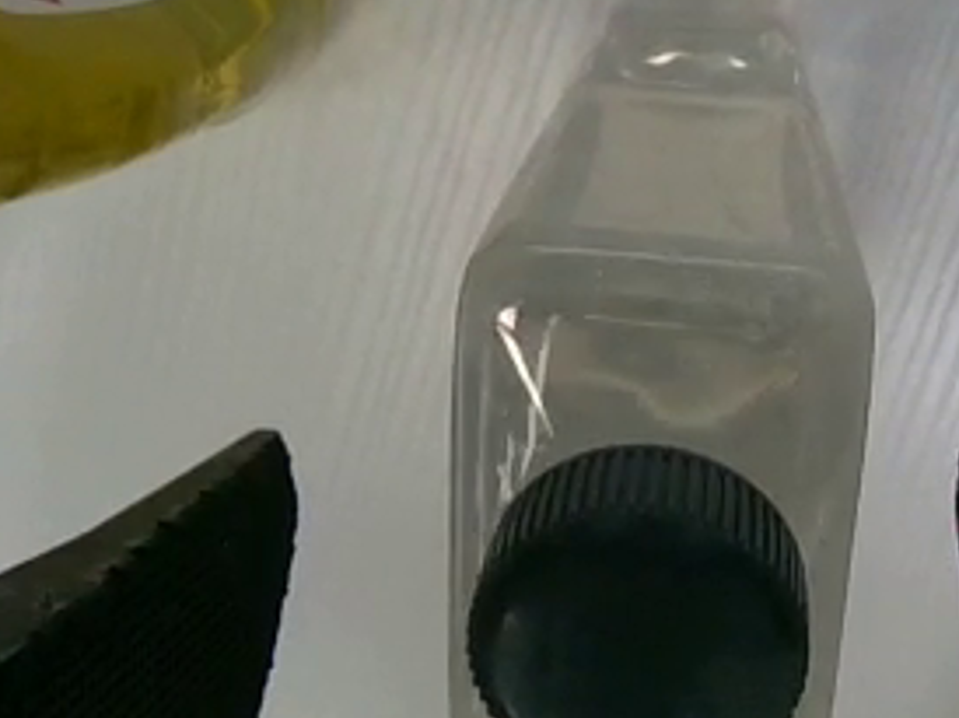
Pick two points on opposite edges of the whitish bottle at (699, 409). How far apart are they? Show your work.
Real size ~ 4.6 cm
Opposite edges: (452, 395), (867, 420)
Size in pixels = sqrt((867 - 452)**2 + (420 - 395)**2) = 416 px
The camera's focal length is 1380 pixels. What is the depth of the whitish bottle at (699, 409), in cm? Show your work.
Distance = focal length * real size / size in pixels = 1380 * 4.6 / 416 = 15.3 cm
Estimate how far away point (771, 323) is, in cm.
14.4
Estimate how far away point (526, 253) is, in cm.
14.9
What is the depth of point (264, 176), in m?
0.311
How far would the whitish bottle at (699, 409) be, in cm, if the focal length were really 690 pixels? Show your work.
Distance = focal length * real size / size in pixels = 690 * 4.6 / 416 = 7.6 cm
